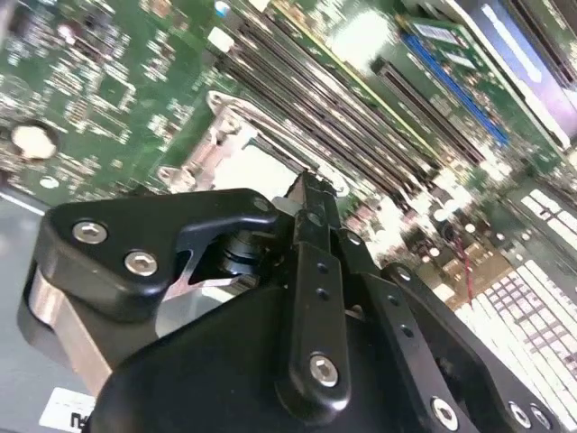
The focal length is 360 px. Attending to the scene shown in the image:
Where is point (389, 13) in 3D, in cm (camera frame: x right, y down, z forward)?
(5.1, -10.0, 17.6)

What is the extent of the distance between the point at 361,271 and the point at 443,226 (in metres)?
0.168

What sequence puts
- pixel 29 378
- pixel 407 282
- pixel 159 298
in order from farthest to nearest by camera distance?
pixel 29 378, pixel 407 282, pixel 159 298

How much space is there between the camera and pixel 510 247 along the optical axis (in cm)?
23.6

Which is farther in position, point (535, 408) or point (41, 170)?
point (41, 170)

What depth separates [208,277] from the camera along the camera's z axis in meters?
0.104

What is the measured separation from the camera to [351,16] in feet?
0.577

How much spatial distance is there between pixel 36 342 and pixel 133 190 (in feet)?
0.502

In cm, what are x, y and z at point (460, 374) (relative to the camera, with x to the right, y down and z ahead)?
(4.4, 4.0, 8.9)

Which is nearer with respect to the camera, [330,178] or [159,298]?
[159,298]

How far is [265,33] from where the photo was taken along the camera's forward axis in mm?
174

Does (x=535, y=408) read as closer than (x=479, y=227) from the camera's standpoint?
Yes

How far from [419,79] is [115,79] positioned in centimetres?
16.2

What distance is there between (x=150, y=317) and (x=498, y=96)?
0.152 m

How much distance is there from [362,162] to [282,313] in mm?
159

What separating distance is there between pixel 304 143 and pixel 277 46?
0.182 ft

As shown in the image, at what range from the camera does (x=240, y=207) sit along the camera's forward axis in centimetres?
10.4

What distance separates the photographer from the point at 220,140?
201 millimetres

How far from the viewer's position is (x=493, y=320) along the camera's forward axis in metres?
0.228

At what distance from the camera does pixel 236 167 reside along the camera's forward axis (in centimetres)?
20.9

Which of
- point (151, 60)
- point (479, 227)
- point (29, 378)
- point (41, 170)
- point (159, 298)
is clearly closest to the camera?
point (159, 298)

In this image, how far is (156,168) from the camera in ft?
0.700

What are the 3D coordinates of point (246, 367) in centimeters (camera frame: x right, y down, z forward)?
(-0.7, 2.7, 6.4)
